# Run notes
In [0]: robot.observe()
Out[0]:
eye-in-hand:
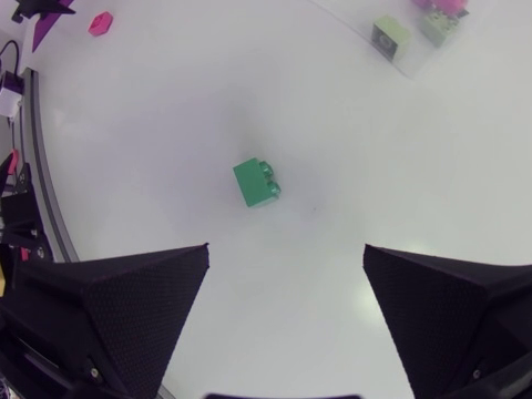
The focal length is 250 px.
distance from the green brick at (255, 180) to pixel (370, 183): 9.2 centimetres
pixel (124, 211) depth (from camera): 23.7 centimetres
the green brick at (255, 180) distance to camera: 17.9 centimetres
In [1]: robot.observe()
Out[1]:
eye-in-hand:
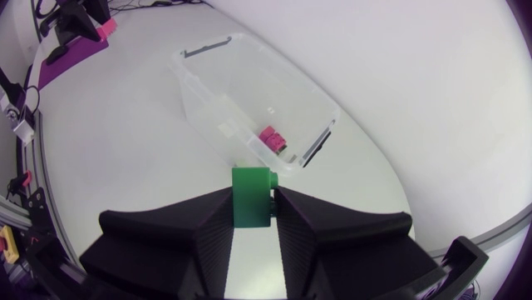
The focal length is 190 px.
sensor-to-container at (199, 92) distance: 26.0 centimetres
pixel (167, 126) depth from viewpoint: 40.2 centimetres
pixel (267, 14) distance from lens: 64.7 centimetres
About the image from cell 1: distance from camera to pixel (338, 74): 59.2 centimetres
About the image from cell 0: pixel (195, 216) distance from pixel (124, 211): 8.9 centimetres
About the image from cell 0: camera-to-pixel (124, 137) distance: 24.2 centimetres
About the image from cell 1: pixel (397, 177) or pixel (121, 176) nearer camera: pixel (121, 176)
